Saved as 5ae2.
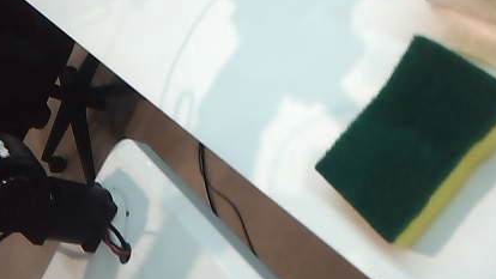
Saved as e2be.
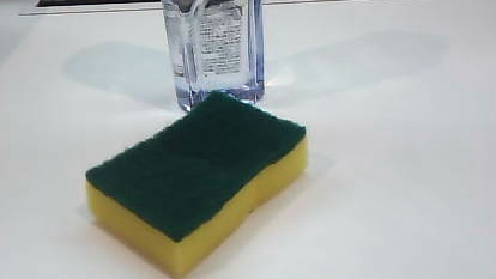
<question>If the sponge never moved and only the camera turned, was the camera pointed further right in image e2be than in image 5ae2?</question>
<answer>Yes.</answer>
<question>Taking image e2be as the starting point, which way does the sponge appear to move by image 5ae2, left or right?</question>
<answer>Right.</answer>
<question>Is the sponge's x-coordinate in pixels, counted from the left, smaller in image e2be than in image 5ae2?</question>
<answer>Yes.</answer>
